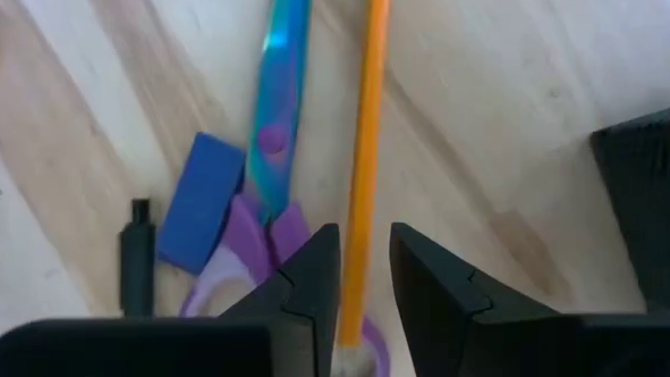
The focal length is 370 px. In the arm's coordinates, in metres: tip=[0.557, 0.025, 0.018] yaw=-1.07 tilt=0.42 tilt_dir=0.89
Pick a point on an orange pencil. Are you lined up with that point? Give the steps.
Orange pencil: at (364, 160)
Going straight down, the gripper lands at: (374, 240)
Offset right in the image ≈ -0.004 m
Offset up in the image ≈ 0.026 m
Image right, in the arm's axes = (cos(yaw), sin(yaw)) = (cos(-1.07), sin(-1.07)) = (0.480, -0.877)
Image up, in the arm's axes = (-sin(yaw), cos(yaw)) = (0.877, 0.480)
Move = offset right × image right + offset up × image up = -0.004 × (0.480, -0.877) + 0.026 × (0.877, 0.480) = (0.021, 0.016) m
Goal = tip + move = (0.557, 0.025) + (0.021, 0.016) = (0.578, 0.041) m
Length of the move = √(0.021² + 0.016²) = 0.026 m
Lined up (within 0.02 m)? 0.026 ≥ 0.02, so no
